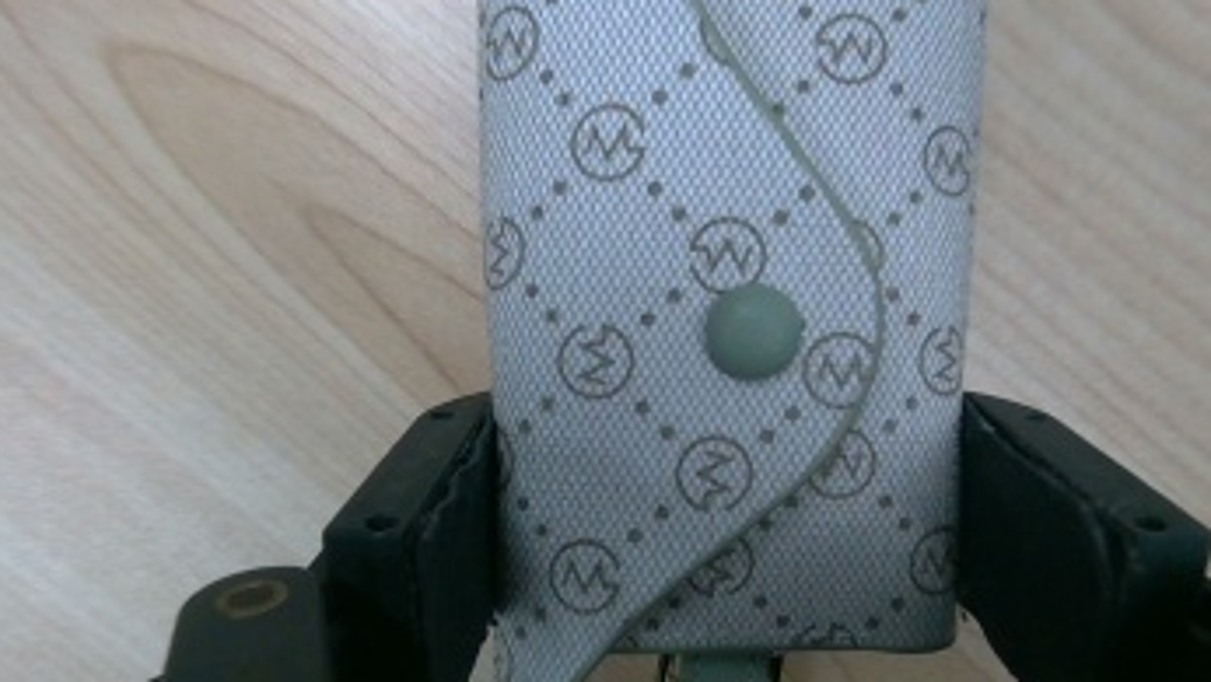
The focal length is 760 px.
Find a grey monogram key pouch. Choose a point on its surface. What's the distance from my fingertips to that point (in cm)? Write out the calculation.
Where the fingertips would meet: at (724, 439), depth ≈ 11.2 cm
Grey monogram key pouch: at (729, 306), depth ≈ 7.5 cm
Forward = object depth - fingertip depth = 7.5 - 11.2 = -3.7 cm
Right of the fingertips ≈ -0.2 cm
Down from the fingertips ≈ -1.5 cm
Total distance = sqrt(forward^2 + right^2 + down^2) = sqrt((-3.7)^2 + (-0.2)^2 + (-1.5)^2) = 4.0 cm
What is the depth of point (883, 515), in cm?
7.9
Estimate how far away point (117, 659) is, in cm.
12.6
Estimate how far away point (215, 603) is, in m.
0.063
